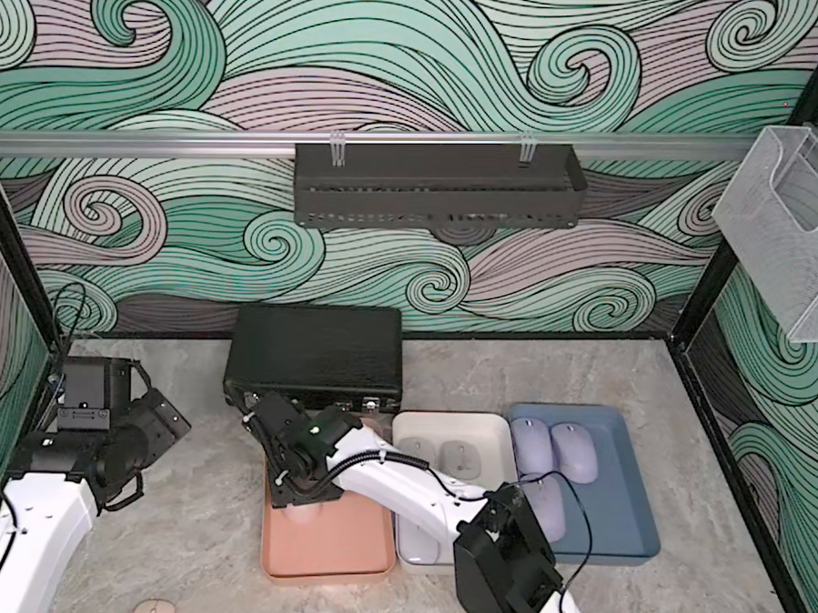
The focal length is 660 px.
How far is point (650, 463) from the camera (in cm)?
105.7
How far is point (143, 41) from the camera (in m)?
0.889
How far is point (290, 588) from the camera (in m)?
0.920
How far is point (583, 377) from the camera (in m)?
1.173
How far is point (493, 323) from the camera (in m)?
1.267
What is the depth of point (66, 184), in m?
1.049
